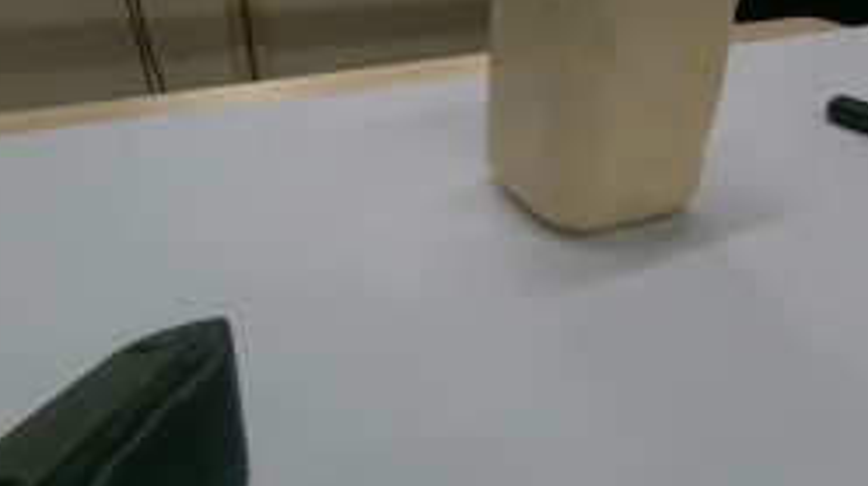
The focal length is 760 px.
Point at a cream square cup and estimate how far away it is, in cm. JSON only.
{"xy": [607, 33], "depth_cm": 27.4}
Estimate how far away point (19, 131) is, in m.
0.436
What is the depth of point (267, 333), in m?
0.262
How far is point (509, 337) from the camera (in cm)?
27.0
